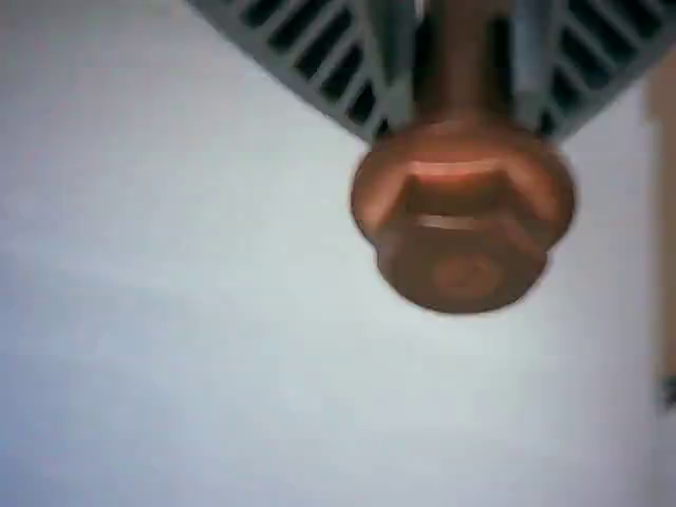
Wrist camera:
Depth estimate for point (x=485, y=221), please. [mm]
About 63 millimeters from the camera.
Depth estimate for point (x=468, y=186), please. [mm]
About 64 millimeters from the camera.
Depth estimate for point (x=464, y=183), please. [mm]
About 64 millimeters from the camera.
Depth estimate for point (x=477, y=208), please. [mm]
About 63 millimeters from the camera.
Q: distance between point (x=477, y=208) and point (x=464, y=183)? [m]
I'd say 0.004 meters.
